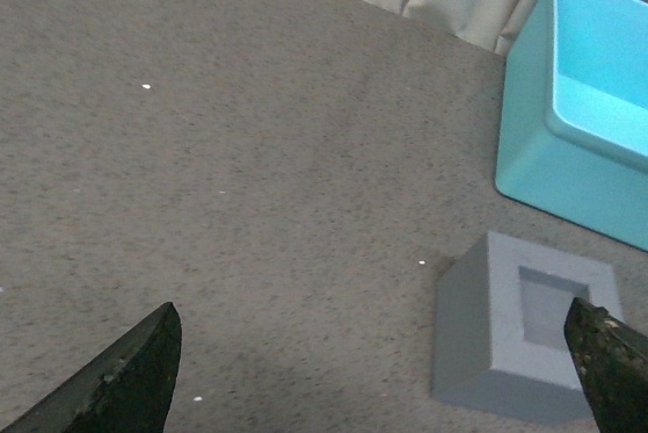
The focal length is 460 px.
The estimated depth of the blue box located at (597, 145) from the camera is thirty-four centimetres.
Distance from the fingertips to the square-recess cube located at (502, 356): eighteen centimetres.
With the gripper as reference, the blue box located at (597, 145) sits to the right.
